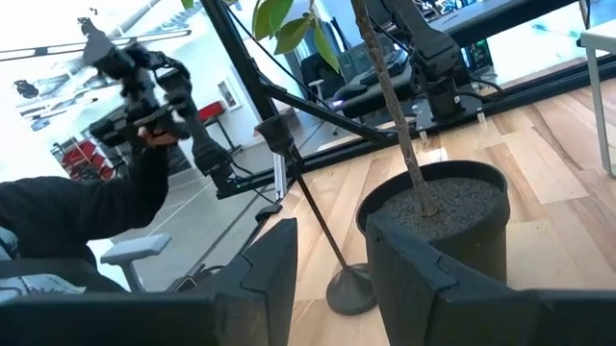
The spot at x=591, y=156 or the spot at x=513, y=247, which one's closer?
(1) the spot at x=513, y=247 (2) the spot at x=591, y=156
(1) the spot at x=513, y=247

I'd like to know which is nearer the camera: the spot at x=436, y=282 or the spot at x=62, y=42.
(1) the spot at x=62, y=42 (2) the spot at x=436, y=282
(2) the spot at x=436, y=282

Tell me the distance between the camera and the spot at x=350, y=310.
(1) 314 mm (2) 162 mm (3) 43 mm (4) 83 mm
(1) 314 mm

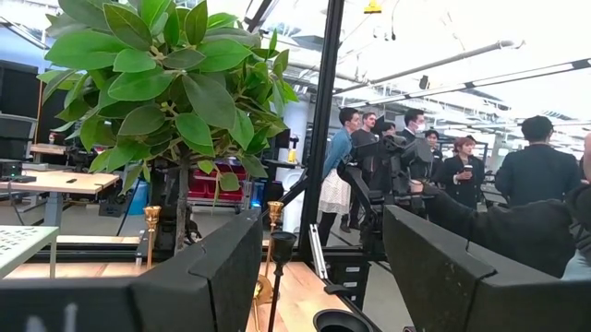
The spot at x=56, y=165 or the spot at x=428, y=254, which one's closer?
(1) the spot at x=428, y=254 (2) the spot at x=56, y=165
(1) the spot at x=428, y=254

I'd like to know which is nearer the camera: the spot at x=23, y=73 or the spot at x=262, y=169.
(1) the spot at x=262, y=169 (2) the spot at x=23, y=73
(1) the spot at x=262, y=169

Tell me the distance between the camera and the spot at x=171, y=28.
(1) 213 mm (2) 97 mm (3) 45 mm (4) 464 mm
(1) 213 mm

